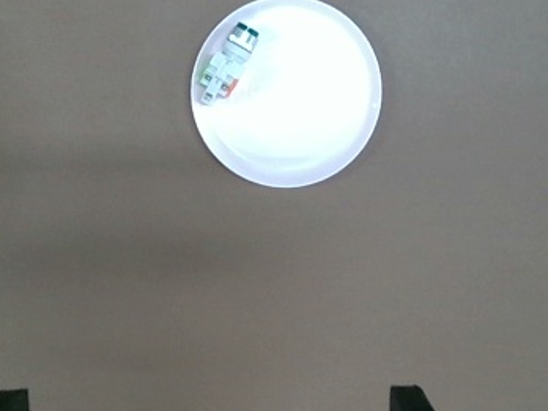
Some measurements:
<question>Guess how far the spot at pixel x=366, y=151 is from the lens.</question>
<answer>0.620 meters.</answer>
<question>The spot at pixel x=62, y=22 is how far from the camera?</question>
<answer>0.595 meters.</answer>
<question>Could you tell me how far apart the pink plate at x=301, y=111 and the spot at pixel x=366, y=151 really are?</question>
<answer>0.078 meters.</answer>
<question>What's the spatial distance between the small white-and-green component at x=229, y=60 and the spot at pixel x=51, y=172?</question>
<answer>0.222 meters.</answer>
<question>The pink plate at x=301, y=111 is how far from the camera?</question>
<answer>0.609 meters.</answer>
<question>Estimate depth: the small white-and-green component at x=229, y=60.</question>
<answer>0.571 meters.</answer>
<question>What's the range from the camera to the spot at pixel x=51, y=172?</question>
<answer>0.625 meters.</answer>
